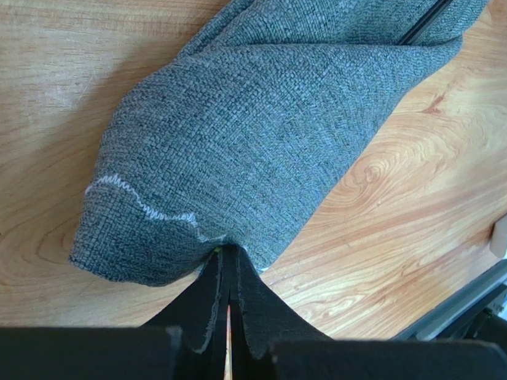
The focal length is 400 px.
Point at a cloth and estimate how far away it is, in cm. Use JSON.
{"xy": [243, 127], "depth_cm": 11.8}
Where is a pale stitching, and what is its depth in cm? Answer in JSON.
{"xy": [112, 179], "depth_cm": 10.8}
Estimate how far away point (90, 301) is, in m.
0.14
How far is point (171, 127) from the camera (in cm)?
11.0
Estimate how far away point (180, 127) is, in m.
0.11
